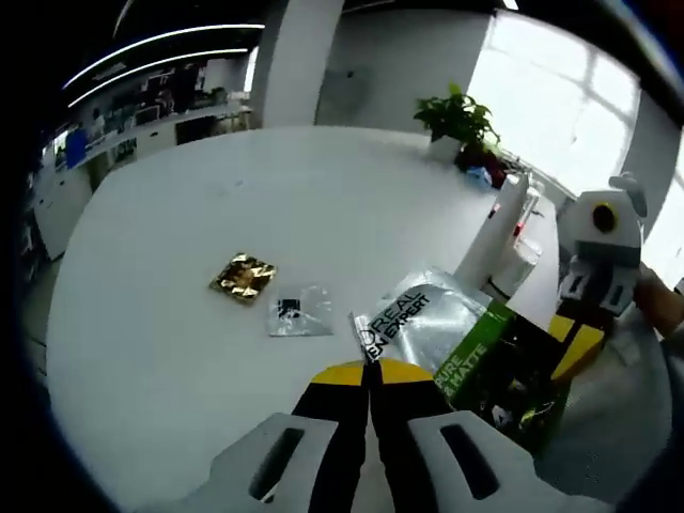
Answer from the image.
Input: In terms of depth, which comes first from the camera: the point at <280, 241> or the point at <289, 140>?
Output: The point at <280, 241>
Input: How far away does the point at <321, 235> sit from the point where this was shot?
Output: 31.2 cm
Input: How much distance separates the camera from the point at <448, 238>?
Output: 37.9 cm
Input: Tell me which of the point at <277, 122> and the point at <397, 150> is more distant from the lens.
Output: The point at <277, 122>
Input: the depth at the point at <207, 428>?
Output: 10.9 cm
